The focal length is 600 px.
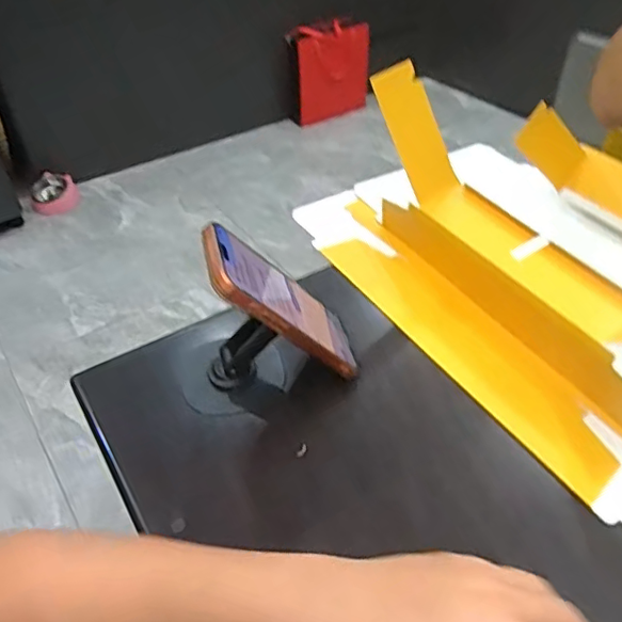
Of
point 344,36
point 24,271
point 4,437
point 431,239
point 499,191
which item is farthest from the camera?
point 344,36

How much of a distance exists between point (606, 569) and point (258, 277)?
0.31 m

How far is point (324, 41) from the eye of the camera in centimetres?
225.7

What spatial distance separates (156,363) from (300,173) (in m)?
2.04

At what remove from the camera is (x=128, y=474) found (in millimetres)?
463

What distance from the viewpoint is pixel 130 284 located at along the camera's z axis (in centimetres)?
185.4

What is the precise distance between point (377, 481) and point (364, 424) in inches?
1.87

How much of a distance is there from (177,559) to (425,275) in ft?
1.26

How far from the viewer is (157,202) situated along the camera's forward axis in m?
2.32

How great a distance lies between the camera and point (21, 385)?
1.56 m

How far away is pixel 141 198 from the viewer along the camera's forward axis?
91.49 inches

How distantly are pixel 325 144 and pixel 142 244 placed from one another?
0.89m

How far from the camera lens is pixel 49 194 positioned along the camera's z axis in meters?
2.33

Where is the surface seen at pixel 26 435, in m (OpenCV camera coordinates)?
(-0.695, 0.304, 1.461)

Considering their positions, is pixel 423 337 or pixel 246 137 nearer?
pixel 423 337

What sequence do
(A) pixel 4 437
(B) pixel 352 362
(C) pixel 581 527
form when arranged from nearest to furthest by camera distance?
(C) pixel 581 527
(B) pixel 352 362
(A) pixel 4 437

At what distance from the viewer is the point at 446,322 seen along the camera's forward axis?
56.2 cm

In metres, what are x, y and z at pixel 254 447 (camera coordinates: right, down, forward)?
(-0.044, 0.107, 0.471)

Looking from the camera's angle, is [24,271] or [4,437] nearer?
[4,437]

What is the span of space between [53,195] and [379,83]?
209.8cm

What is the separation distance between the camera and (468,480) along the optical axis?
440 millimetres

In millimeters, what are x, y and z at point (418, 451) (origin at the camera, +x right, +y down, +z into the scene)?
(82, 108, 458)

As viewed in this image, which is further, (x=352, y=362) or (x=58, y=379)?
(x=58, y=379)
